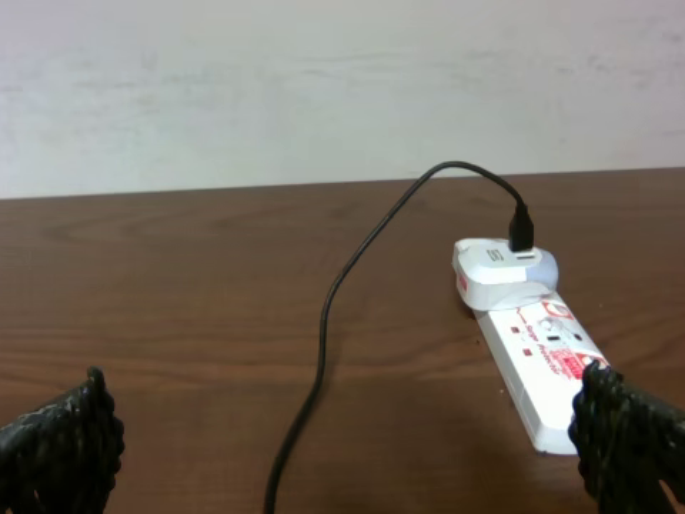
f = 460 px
### Of the spot at pixel column 33, row 34 and the spot at pixel column 243, row 324, which one is farther from the camera?
the spot at pixel column 33, row 34

### Of the spot at pixel column 544, row 293 and the spot at pixel column 201, row 189, which one is farther from the camera?
the spot at pixel column 201, row 189

### dist the spot at pixel column 33, row 34 to the spot at pixel column 572, row 60 in cm? Roughly is fine. Write numbers in words.
sixty-two centimetres

